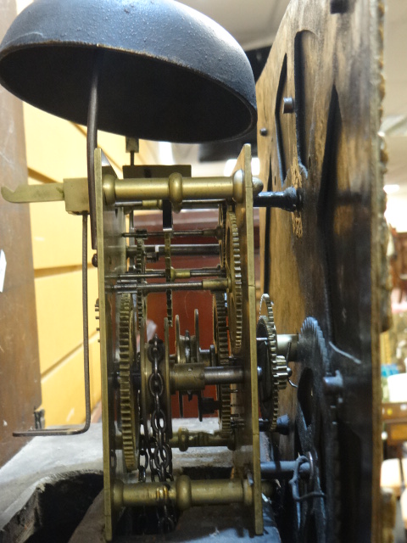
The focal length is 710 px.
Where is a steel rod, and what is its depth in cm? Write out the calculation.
Location: (93, 143)
Endpoints: (91, 247), (95, 52)
Apparent size = sqrt((95 - 91)^2 + (247 - 52)^2) = 195 px
Actual size ≈ 7.9 cm
Distance from the camera = focal length * actual size / apparent size = 710 * 7.9 / 195 = 28.8 cm
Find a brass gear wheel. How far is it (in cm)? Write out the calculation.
Location: (127, 385)
Endpoints: (124, 293), (131, 470)
Apparent size = sqrt((131 - 124)^2 + (470 - 293)^2) = 177 px
Actual size ≈ 6.9 cm
Distance from the camera = focal length * actual size / apparent size = 710 * 6.9 / 177 = 27.7 cm
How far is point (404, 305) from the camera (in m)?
0.321
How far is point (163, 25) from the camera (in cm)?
26.5
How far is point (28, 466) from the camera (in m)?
0.364
